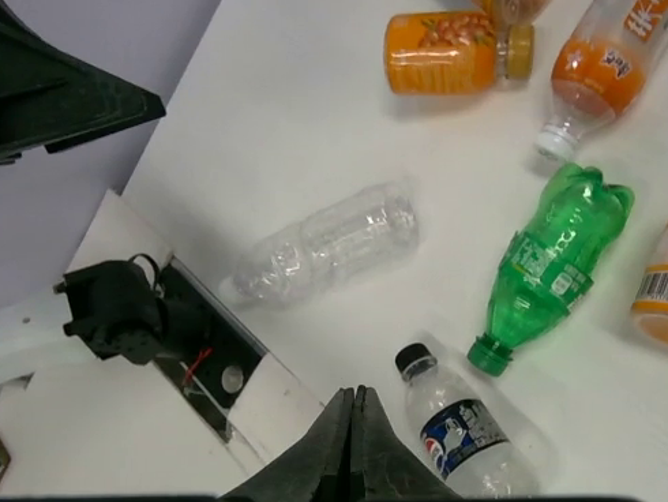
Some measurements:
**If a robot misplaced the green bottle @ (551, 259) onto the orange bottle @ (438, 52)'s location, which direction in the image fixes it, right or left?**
right

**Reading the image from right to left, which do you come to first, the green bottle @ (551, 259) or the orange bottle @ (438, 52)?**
the green bottle

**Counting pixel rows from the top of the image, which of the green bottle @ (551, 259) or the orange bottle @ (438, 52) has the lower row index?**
the orange bottle

